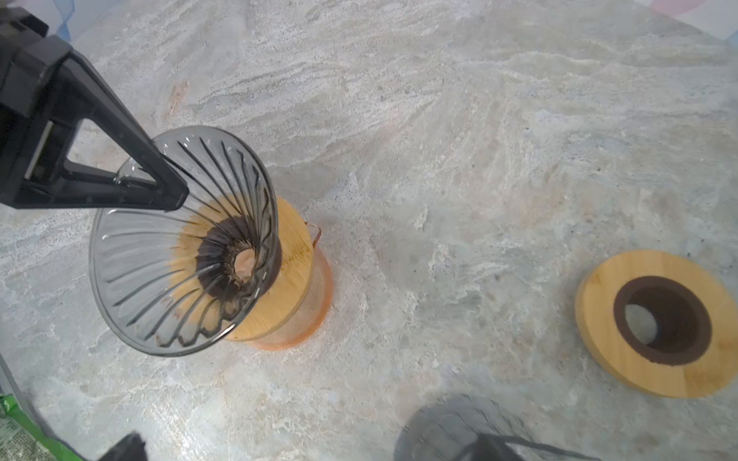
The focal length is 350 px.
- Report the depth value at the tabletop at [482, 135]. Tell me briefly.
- The tabletop at [482, 135] has a depth from the camera of 0.374 m.
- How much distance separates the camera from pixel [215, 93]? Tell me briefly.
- Pixel [215, 93] has a depth from the camera of 0.396 m.
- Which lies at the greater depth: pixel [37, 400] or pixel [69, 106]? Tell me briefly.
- Comparing pixel [69, 106] and pixel [37, 400], the more distant object is pixel [37, 400].
